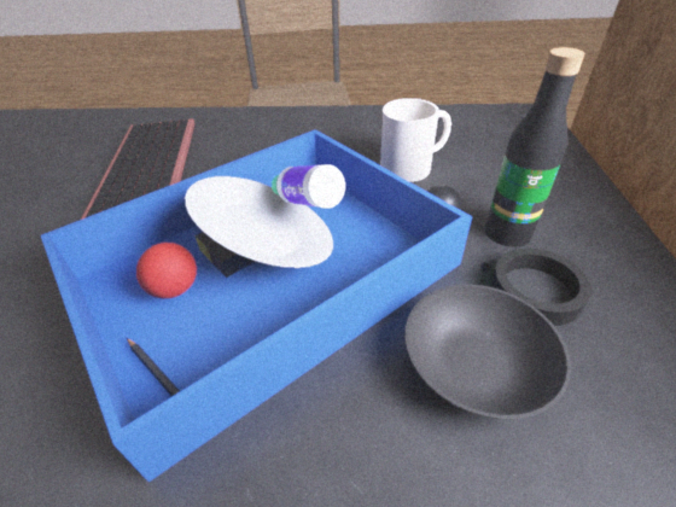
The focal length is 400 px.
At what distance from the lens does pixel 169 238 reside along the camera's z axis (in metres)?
0.56

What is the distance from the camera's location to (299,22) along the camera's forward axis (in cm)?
166.3

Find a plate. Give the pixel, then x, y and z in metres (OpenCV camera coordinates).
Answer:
(258,222), at (-0.101, -0.040, 0.509)

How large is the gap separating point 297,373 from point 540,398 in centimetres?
21.8

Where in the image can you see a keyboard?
(144,163)

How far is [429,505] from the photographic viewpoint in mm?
321

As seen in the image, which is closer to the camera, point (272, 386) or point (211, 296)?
point (272, 386)

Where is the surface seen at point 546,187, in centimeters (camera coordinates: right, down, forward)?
(24.1, -7.7, 47.3)

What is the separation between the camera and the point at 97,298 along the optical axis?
47.9cm

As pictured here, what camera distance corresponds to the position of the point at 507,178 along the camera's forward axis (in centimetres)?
48.2

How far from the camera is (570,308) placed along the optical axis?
1.404 feet

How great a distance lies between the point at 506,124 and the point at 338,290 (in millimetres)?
539

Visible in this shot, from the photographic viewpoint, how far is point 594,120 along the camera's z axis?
81.2 cm

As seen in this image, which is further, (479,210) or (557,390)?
(479,210)

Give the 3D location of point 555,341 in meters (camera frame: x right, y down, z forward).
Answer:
(0.204, 0.081, 0.387)

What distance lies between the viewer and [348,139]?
76.6 centimetres

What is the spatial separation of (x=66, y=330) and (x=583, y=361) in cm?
55.3

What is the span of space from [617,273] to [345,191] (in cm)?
37.1

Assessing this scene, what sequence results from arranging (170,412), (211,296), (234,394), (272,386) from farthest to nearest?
(211,296), (272,386), (234,394), (170,412)

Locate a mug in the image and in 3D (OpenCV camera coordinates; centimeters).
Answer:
(411, 137), at (10.8, -17.4, 59.9)
